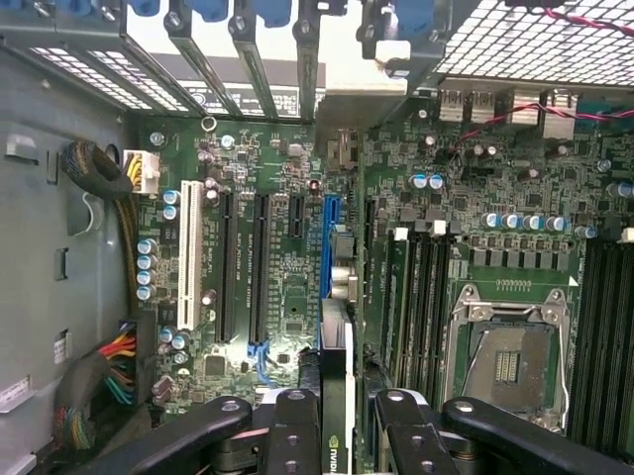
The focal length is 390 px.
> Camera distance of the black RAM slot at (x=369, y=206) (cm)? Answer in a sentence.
It's about 23.0 cm away.
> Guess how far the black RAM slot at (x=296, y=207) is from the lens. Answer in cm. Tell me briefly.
22.6 cm.
